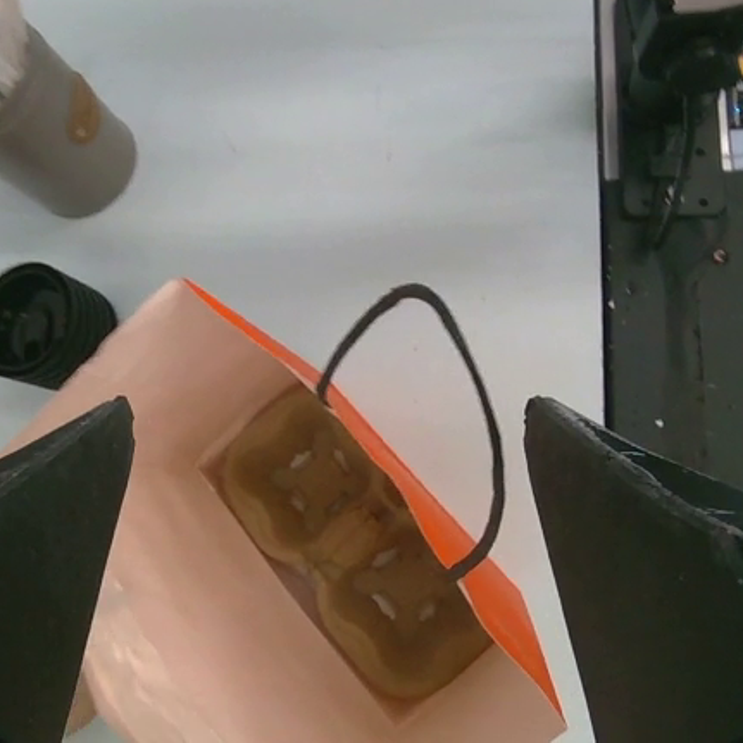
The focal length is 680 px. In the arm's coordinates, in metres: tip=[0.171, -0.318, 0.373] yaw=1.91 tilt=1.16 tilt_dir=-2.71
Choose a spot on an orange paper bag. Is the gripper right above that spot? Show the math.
Orange paper bag: pixel (214, 649)
Spot straight below the gripper: (434, 489)
Error right in the image ≈ -0.098 m
Error up in the image ≈ -0.082 m
Image right, in the arm's axes = (cos(yaw), sin(yaw)) = (cos(1.91), sin(1.91)) = (-0.333, 0.943)
Image up, in the arm's axes = (-sin(yaw), cos(yaw)) = (-0.943, -0.333)
Move = error right · image right + error up · image up = -0.098 · (-0.333, 0.943) + (-0.082) · (-0.943, -0.333) = (0.110, -0.065) m
New position = tip + move = (0.171, -0.318) + (0.110, -0.065) = (0.281, -0.383) m
Distance to move = √(0.110² + (-0.065)²) = 0.128 m
Lined up (within 0.02 m)? 0.128 ≥ 0.02, so no
